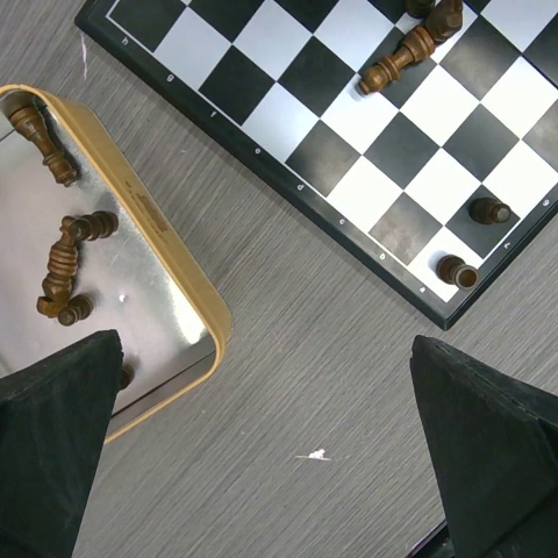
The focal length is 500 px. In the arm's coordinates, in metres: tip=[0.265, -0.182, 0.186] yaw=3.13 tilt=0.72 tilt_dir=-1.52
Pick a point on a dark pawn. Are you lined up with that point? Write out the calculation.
Dark pawn: at (489, 212)
Spot straight below the gripper: (282, 266)
Error right in the picture ≈ 0.115 m
Error up in the picture ≈ 0.035 m
Picture right, in the arm's axes = (cos(yaw), sin(yaw)) = (cos(3.13), sin(3.13)) = (-1.000, 0.012)
Picture up, in the arm's axes = (-sin(yaw), cos(yaw)) = (-0.012, -1.000)
Move = error right · picture right + error up · picture up = 0.115 · (-1.000, 0.012) + 0.035 · (-0.012, -1.000) = (-0.115, -0.034) m
New position = tip + move = (0.265, -0.182) + (-0.115, -0.034) = (0.150, -0.216) m
Distance to move = √((-0.115)² + (-0.034)²) = 0.120 m
Lined up (within 0.02 m)? 0.120 ≥ 0.02, so no
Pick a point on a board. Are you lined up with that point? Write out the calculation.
Board: at (503, 116)
Spot straight below the gripper: (282, 266)
Error right in the picture ≈ 0.125 m
Error up in the picture ≈ 0.087 m
Picture right, in the arm's axes = (cos(yaw), sin(yaw)) = (cos(3.13), sin(3.13)) = (-1.000, 0.012)
Picture up, in the arm's axes = (-sin(yaw), cos(yaw)) = (-0.012, -1.000)
Move = error right · picture right + error up · picture up = 0.125 · (-1.000, 0.012) + 0.087 · (-0.012, -1.000) = (-0.126, -0.085) m
New position = tip + move = (0.265, -0.182) + (-0.126, -0.085) = (0.139, -0.267) m
Distance to move = √((-0.126)² + (-0.085)²) = 0.152 m
Lined up (within 0.02 m)? 0.152 ≥ 0.02, so no
